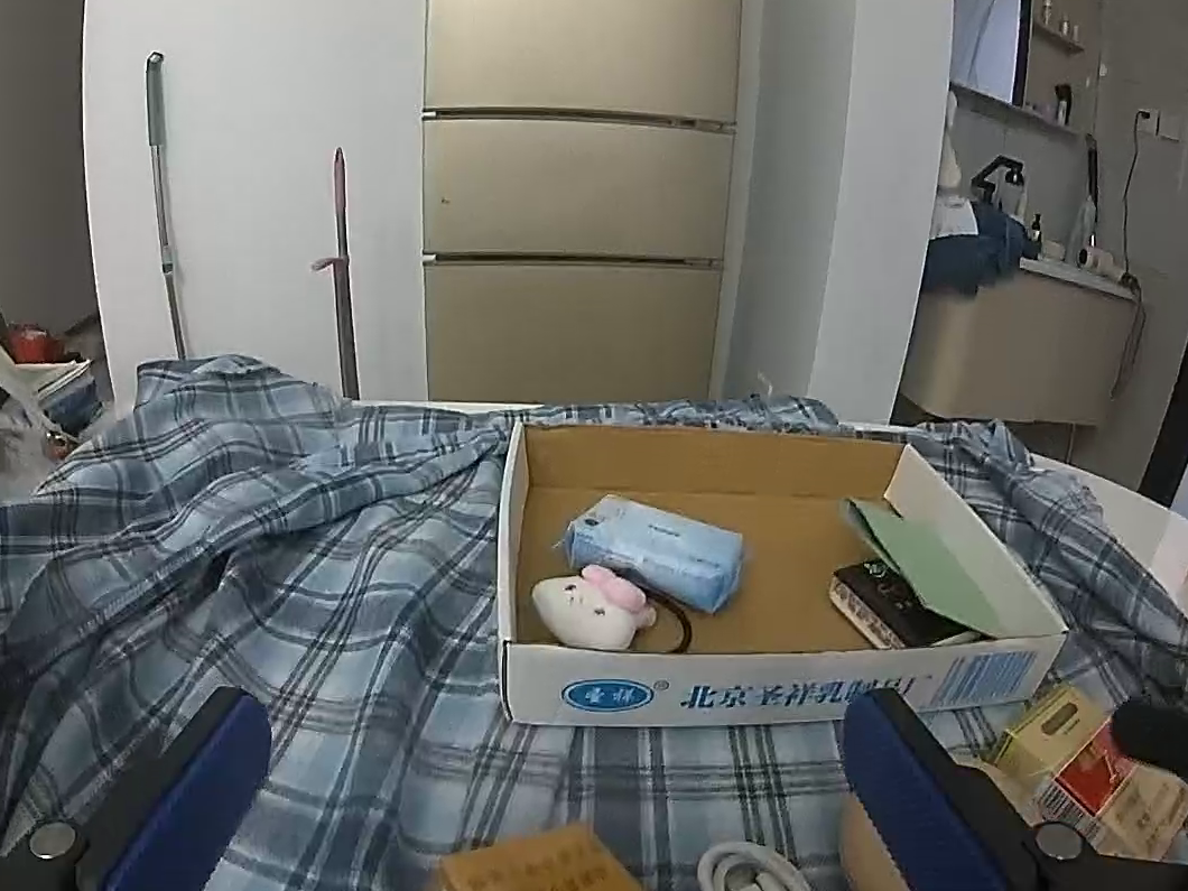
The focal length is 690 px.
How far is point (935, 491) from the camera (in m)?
0.352
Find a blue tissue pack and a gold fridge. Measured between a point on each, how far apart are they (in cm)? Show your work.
Blue tissue pack: at (655, 547), depth ≈ 30.3 cm
Gold fridge: at (582, 74), depth ≈ 96.7 cm
Difference in the image plane ≈ 69.9 cm
Depth difference = 96.7 - 30.3 = 66.4 cm
Distance = √(difference in the image plane² + depth difference²) = √(69.9² + 66.4²) = 96.4 cm
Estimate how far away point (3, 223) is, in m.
2.163
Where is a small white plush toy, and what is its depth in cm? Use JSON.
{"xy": [593, 614], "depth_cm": 26.5}
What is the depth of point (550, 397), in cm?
124.6
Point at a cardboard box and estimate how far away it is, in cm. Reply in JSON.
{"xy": [783, 696], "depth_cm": 23.5}
